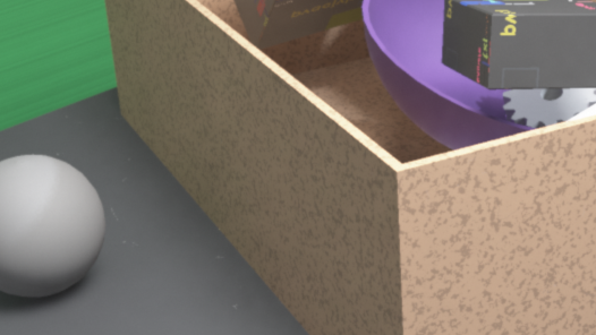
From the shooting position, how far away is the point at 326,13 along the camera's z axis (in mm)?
704

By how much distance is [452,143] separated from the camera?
0.62 metres

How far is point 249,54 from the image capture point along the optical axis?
1.829 ft

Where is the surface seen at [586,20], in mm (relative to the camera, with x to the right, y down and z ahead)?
(126, -64, 561)

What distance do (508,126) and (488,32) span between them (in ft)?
0.17

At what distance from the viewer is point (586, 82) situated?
1.863 ft

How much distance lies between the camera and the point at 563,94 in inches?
25.78

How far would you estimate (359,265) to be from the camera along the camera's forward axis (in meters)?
0.50

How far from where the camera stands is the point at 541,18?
557mm

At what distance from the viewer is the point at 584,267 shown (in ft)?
1.63

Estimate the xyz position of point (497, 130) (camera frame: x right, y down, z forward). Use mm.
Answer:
(92, -17, 591)
